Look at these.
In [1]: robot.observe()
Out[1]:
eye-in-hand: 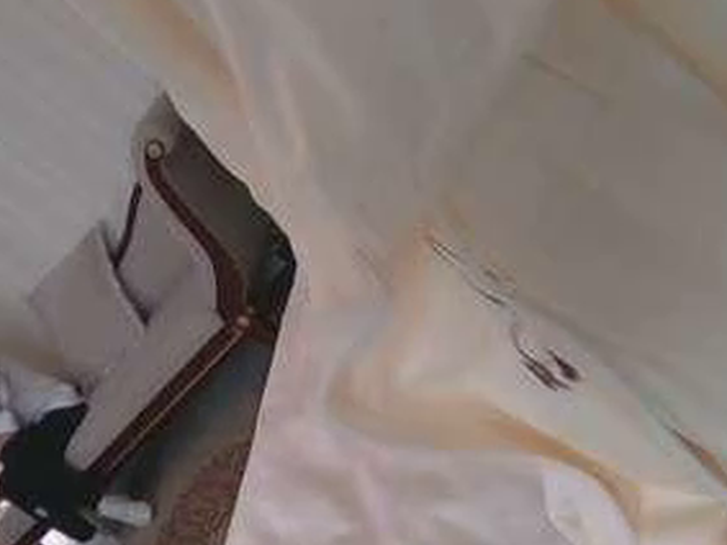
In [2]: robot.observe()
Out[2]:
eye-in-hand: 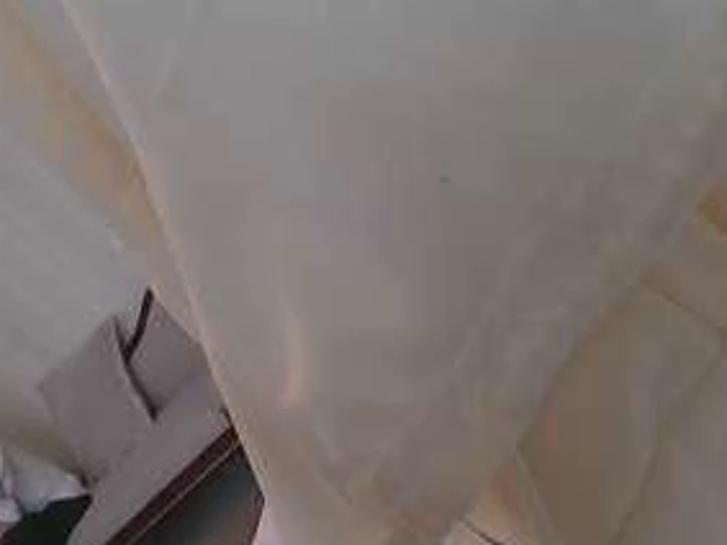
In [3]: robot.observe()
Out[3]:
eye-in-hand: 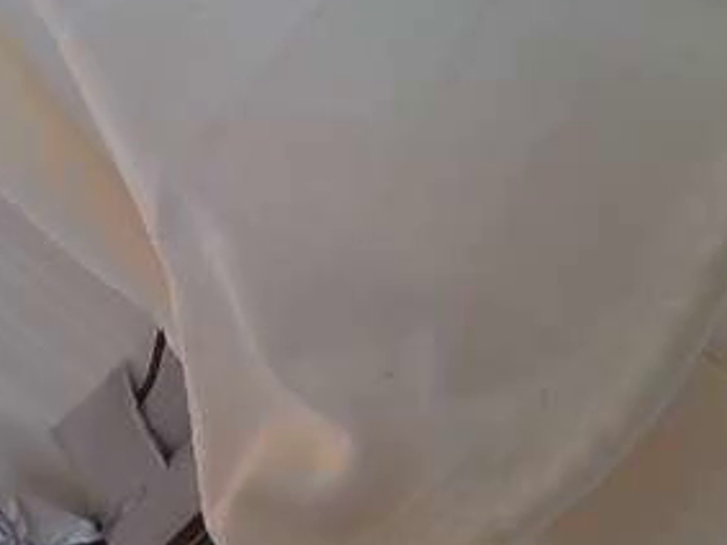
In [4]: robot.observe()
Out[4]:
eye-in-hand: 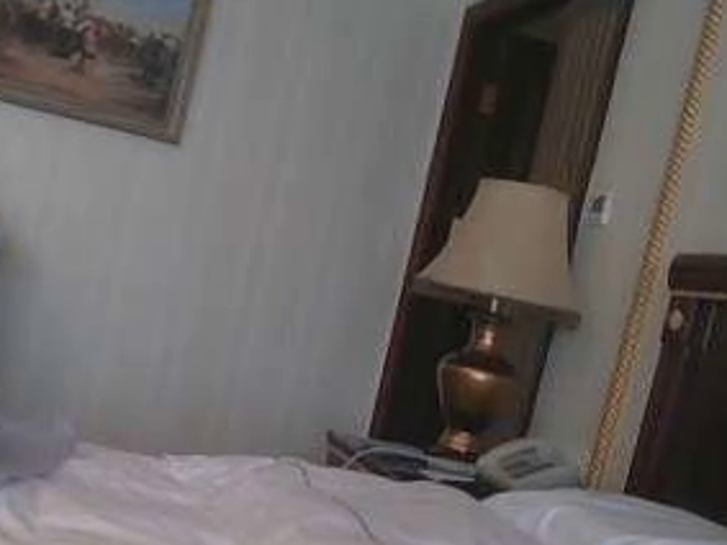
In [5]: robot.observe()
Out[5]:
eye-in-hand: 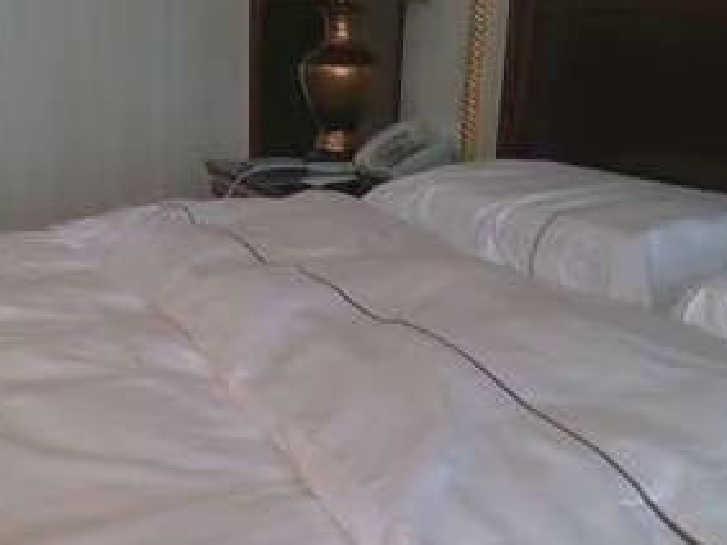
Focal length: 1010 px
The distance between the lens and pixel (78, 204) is 3.77 m.
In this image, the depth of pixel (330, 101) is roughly 2.73 m.
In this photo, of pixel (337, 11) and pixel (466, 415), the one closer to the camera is pixel (466, 415).
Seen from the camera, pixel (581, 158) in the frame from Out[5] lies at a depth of 2.21 m.
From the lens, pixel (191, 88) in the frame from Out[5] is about 3.89 m away.
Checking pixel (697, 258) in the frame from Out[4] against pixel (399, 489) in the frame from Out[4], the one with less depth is pixel (399, 489) in the frame from Out[4].
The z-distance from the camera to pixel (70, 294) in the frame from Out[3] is 4.02 m.
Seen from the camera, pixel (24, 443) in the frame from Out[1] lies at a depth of 3.62 m.
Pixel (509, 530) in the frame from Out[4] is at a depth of 1.55 m.
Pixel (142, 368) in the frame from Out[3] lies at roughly 4.09 m from the camera.
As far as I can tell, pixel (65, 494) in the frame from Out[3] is 4.30 m from the camera.
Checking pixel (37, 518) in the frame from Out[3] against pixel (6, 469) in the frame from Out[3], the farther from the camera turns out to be pixel (6, 469) in the frame from Out[3].
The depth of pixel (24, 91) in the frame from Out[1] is 3.88 m.
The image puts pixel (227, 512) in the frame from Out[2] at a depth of 3.73 m.
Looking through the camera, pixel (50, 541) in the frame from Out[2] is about 3.60 m away.
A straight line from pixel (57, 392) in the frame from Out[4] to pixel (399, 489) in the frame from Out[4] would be 2.23 m long.
